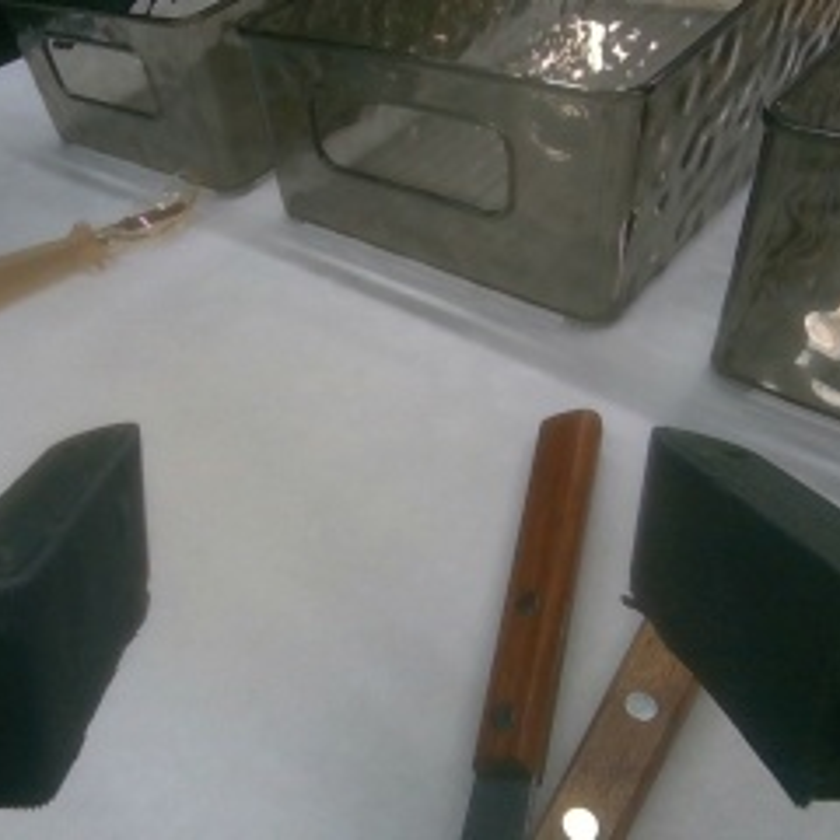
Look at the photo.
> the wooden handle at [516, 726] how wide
roughly 1.3 centimetres
